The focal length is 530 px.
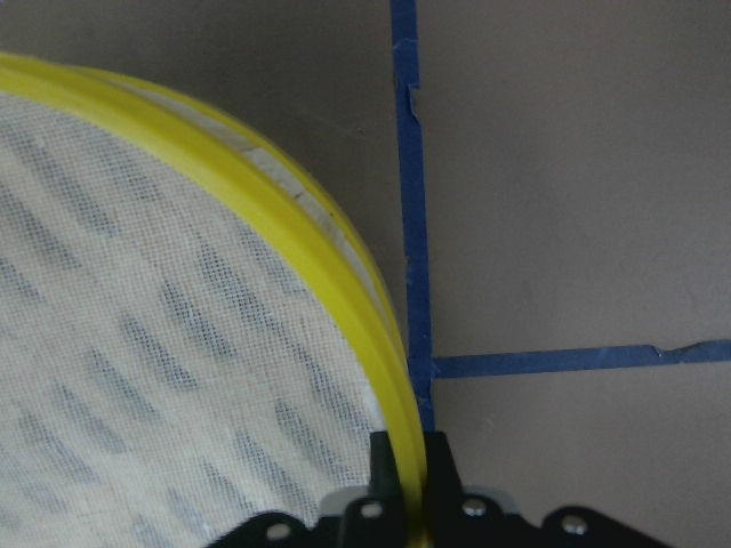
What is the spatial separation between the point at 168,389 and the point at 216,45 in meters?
0.134

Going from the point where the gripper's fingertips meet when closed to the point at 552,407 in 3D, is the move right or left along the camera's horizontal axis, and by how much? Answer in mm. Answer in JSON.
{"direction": "right", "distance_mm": 71}

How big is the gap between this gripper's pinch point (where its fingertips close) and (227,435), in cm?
5.5

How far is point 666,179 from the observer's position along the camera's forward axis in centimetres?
21.9

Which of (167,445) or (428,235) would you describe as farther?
(428,235)

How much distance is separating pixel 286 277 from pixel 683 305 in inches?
7.13

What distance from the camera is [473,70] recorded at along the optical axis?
0.210 m

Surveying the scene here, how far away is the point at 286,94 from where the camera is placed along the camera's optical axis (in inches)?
8.34

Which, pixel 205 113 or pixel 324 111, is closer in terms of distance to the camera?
pixel 205 113

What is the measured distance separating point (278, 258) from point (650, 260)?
16.7 cm

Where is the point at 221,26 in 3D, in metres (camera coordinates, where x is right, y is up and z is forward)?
(-0.057, 0.096, 0.207)

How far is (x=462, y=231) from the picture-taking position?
0.732ft

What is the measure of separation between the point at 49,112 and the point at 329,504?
0.114 metres

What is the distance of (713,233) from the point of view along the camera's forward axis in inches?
8.80

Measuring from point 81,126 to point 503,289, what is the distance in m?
0.167

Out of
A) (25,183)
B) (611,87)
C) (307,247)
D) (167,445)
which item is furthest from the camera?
(611,87)

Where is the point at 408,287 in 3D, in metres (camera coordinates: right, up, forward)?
(0.017, -0.006, 0.228)

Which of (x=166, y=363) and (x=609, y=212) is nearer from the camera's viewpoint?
(x=166, y=363)

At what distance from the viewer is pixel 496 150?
0.216 meters

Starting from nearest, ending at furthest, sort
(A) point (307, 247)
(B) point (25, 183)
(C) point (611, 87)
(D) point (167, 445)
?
(A) point (307, 247) → (B) point (25, 183) → (D) point (167, 445) → (C) point (611, 87)

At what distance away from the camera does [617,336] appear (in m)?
0.232

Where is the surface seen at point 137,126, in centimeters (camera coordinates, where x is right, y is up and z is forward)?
(-4.4, 2.8, 10.1)

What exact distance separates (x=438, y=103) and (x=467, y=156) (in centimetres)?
2.5

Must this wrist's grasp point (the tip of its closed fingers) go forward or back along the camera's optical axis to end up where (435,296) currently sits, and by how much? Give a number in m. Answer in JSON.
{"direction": "forward", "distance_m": 0.068}

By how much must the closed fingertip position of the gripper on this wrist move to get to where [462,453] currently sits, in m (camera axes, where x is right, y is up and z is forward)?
(0.031, -0.025, 0.083)

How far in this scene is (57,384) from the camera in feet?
0.526

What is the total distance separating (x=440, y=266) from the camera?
226 mm
